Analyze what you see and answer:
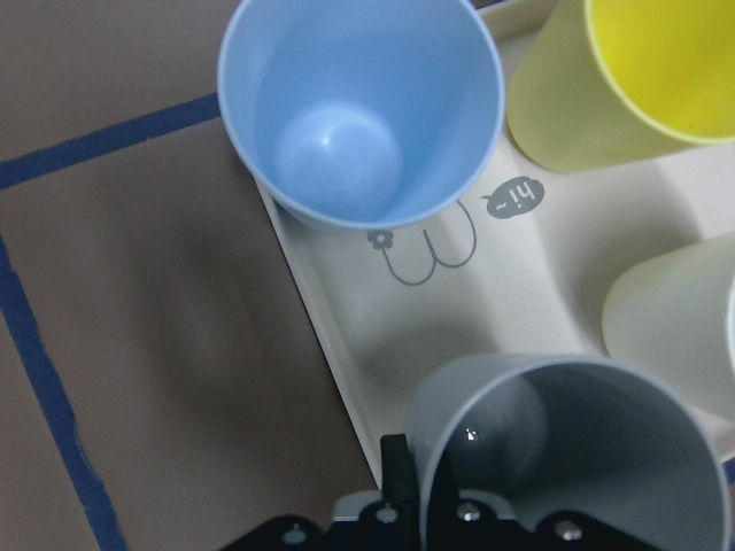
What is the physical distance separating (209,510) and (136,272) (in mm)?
98

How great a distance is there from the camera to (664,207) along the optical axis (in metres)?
0.25

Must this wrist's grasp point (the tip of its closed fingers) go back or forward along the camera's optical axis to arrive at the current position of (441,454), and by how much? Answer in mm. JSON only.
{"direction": "back", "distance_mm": 28}

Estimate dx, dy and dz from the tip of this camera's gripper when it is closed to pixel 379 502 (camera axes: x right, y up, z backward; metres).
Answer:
(-0.010, 0.008, 0.042)

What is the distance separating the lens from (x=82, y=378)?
0.670 feet

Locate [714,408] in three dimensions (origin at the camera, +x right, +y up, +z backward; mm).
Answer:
(112, -43, -173)

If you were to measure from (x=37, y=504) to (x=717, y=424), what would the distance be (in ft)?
0.94

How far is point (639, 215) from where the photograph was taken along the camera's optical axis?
245mm

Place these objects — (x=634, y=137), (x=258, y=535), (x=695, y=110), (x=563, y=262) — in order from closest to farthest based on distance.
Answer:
(x=258, y=535), (x=634, y=137), (x=695, y=110), (x=563, y=262)

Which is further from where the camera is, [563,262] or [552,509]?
[563,262]

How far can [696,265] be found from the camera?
7.01 inches

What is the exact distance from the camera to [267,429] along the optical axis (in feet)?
0.70

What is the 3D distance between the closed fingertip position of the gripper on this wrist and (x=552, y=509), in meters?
0.06

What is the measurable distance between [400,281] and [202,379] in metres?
0.09

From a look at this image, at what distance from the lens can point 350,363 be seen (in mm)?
220

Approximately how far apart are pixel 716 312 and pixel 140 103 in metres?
0.22

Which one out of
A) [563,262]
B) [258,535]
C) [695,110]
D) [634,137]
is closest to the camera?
[258,535]

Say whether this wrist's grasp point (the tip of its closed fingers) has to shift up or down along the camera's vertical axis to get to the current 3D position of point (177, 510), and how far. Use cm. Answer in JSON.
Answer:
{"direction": "down", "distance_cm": 3.3}

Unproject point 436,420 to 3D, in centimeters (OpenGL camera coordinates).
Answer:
(1.7, -3.7, -13.9)

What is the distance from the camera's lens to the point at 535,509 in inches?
7.35

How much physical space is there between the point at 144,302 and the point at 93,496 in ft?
0.25

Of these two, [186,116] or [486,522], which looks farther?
[186,116]

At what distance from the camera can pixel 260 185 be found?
0.21 metres

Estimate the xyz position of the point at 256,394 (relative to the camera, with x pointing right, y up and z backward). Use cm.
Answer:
(-4.6, -4.7, -21.5)

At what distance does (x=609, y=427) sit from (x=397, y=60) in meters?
0.14

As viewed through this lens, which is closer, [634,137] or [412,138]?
[634,137]

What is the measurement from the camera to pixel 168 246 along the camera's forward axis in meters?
0.21
